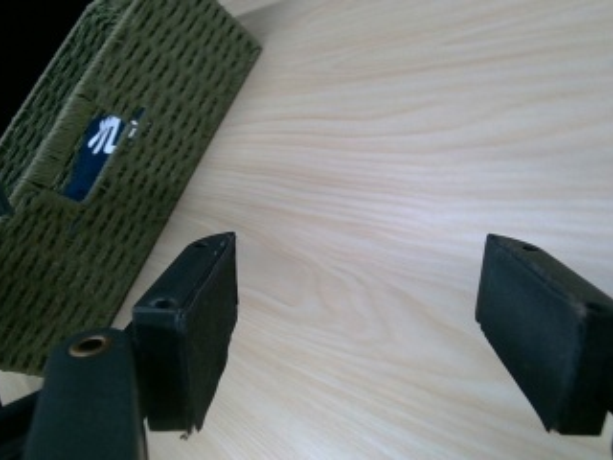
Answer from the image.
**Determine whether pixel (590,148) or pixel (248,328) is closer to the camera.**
pixel (590,148)

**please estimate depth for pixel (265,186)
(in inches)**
about 12.9 inches

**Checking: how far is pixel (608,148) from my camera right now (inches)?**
about 6.9 inches

